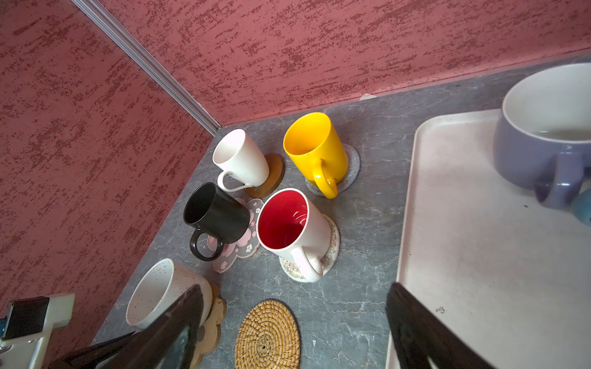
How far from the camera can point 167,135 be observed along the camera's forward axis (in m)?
0.68

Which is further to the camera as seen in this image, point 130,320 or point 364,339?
point 130,320

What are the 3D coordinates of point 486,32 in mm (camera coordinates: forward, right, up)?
(313, 294, 208)

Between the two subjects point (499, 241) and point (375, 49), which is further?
point (375, 49)

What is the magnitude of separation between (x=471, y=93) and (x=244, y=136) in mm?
383

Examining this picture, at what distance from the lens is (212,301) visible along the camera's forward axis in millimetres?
368

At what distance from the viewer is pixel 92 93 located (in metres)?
0.53

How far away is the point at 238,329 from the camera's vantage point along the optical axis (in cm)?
32.3

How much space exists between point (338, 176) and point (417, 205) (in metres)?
0.12

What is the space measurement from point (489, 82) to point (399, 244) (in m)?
0.28

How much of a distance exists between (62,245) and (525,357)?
81.0cm

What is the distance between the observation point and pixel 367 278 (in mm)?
269

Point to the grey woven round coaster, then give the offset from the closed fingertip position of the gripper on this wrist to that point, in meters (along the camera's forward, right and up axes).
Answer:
[352, 163], offset (0.274, 0.108, 0.076)

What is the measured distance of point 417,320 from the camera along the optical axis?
0.233ft

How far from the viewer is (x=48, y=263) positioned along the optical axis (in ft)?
1.56

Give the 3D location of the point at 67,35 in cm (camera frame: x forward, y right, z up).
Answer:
(49.4, -53.5, 32.2)

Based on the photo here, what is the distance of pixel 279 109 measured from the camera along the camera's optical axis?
613 mm

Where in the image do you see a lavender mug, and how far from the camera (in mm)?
(524, 160), 201 mm

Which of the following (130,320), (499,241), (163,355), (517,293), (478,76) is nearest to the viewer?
(163,355)
